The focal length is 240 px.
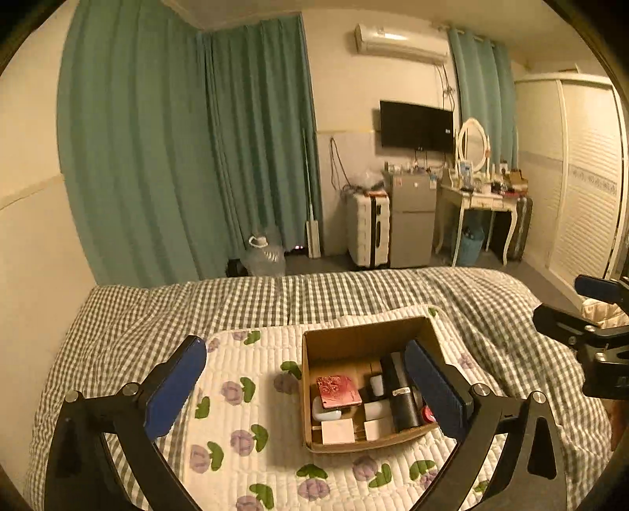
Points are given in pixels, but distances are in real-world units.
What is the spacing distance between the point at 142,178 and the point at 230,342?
3.592ft

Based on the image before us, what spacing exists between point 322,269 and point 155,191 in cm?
153.2

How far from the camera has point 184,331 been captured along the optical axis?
502mm

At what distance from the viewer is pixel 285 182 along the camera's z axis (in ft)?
7.013

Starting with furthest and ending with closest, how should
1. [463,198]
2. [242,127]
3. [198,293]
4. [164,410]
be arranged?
[242,127] > [463,198] > [198,293] > [164,410]

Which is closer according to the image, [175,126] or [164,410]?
[164,410]

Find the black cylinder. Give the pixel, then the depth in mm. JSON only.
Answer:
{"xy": [401, 397], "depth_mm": 322}

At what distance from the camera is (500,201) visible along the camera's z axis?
1.574 meters

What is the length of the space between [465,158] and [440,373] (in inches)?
98.53

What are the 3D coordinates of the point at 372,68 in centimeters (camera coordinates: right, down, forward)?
(59.6, -177.8, 154.1)

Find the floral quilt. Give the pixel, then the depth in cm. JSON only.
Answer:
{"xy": [244, 413], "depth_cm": 35.9}

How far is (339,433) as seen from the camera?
316mm

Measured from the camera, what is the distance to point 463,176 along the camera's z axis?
1687mm

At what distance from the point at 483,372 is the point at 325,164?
2.019m

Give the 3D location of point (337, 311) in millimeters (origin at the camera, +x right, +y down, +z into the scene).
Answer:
(77, 99, 557)

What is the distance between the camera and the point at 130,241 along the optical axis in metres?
0.974

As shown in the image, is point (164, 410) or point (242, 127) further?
point (242, 127)

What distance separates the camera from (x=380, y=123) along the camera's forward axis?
178.7cm

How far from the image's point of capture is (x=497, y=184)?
163.1 centimetres
